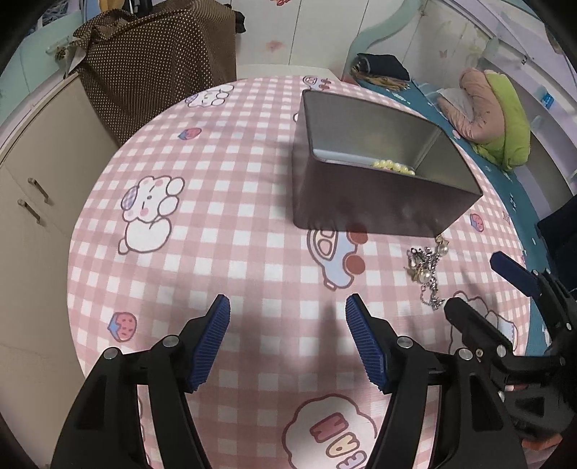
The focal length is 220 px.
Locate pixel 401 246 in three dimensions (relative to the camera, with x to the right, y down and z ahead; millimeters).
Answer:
(95, 4, 173)

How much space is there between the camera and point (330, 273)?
15.5 centimetres

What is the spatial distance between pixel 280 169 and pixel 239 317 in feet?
0.434

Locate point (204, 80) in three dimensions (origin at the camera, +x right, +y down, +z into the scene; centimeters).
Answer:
(-27.3, -51.7, 53.9)

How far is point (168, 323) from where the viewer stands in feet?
0.407

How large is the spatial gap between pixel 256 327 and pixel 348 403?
0.264 feet

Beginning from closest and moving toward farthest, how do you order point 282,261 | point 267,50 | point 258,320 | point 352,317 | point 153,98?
point 352,317 → point 258,320 → point 282,261 → point 153,98 → point 267,50

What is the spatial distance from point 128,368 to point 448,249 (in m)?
0.252

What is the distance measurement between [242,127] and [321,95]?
0.339 ft

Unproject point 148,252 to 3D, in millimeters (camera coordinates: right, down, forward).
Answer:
(-107, 8, 144)

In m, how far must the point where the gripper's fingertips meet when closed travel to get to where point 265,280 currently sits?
0.025

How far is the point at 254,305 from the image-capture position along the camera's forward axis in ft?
0.453

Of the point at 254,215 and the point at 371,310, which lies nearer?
the point at 371,310

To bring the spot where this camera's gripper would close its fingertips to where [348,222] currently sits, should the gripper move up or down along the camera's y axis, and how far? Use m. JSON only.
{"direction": "up", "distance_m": 0.049}

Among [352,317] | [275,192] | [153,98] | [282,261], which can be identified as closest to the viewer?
[352,317]

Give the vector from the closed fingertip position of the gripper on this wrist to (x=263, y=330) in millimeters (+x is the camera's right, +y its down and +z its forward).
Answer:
(-16, 20, 1)

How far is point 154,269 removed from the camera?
0.139 meters

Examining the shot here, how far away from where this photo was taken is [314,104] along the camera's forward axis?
164 millimetres

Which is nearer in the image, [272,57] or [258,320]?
[258,320]

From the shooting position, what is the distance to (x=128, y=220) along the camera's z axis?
153 mm

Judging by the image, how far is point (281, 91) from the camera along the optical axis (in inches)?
10.85

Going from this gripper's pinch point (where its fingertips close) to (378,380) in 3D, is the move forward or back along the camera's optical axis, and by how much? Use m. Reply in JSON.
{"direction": "back", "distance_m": 0.064}

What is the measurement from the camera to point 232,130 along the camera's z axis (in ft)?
0.715

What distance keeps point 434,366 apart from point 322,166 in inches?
4.24

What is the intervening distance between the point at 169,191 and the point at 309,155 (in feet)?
0.429

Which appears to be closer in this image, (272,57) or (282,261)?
(282,261)

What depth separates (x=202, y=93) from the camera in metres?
0.259
